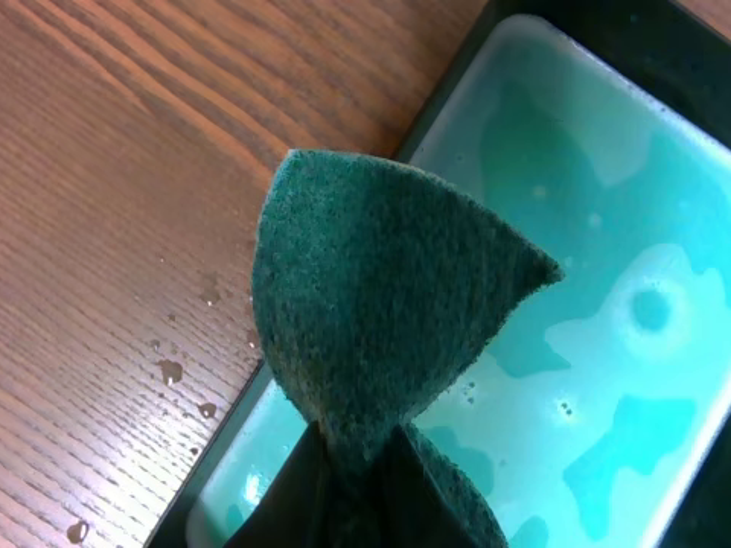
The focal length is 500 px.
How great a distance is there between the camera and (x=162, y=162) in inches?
7.60

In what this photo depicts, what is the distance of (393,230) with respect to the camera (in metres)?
0.087

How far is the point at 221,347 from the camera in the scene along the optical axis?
0.194m

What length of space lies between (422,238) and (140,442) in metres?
0.158

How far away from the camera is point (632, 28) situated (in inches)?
7.57

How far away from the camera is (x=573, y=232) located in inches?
8.18

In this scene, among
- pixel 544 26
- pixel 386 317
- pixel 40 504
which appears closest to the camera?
pixel 386 317

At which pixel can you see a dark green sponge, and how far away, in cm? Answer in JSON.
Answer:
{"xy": [381, 305], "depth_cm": 8.3}

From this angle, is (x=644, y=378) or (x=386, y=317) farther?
(x=644, y=378)

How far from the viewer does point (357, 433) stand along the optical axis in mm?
79

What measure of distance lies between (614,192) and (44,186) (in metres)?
0.231

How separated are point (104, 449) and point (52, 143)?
4.75 inches

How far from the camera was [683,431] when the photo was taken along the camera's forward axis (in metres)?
0.210

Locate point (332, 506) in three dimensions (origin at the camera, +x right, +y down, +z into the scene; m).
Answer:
(-0.005, 0.036, 0.077)

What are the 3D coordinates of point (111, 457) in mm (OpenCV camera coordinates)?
(-98, 71, 187)

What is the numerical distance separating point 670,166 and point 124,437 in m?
0.251

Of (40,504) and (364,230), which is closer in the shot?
(364,230)

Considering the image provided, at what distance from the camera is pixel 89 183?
19.0 centimetres
